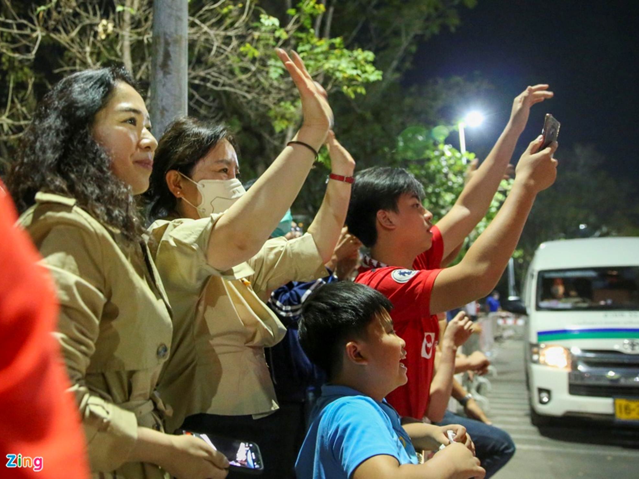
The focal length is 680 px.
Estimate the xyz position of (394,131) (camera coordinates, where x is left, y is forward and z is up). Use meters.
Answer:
(-1.58, 14.28, 2.28)

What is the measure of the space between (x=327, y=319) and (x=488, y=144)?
255cm

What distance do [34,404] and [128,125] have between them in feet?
3.84

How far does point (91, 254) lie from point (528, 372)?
872cm

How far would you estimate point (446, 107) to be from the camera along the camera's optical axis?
620 inches

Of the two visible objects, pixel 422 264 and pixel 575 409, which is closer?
pixel 422 264

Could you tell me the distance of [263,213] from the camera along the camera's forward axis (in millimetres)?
1767

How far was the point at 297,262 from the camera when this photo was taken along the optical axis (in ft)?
8.18

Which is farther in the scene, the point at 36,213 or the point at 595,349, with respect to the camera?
the point at 595,349

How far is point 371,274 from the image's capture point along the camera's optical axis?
2.80 m

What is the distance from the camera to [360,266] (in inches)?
126

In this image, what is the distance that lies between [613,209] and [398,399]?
39702 millimetres

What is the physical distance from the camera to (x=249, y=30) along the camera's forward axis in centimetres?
928

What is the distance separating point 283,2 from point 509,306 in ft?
22.1

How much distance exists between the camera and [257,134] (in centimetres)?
1198

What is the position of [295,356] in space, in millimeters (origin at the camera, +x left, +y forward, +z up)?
(100, 2783, -480)

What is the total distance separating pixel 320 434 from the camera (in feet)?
6.75

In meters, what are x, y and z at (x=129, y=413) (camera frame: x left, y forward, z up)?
(0.43, 1.53, -0.39)

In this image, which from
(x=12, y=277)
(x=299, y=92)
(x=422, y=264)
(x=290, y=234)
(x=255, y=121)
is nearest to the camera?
(x=12, y=277)

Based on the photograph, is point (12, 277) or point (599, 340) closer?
point (12, 277)

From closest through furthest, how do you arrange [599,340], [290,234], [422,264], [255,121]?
[422,264] < [290,234] < [599,340] < [255,121]

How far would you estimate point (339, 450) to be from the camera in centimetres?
197

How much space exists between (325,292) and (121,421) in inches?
39.6
